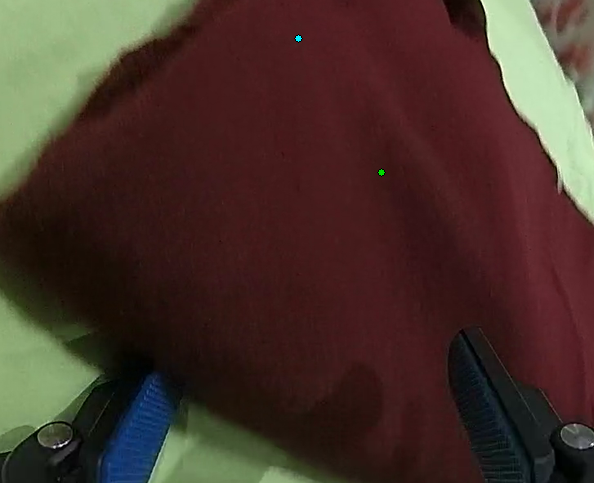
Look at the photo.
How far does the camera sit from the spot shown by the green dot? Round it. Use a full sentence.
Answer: The camera is separated from the spot shown by the green dot by 15 cm.
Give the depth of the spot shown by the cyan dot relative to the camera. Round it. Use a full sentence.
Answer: Measured from the camera, the spot shown by the cyan dot is 14 cm away.
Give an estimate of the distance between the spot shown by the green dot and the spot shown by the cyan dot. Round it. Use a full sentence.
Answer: The 3D distance between the spot shown by the green dot and the spot shown by the cyan dot comes to 5 cm.
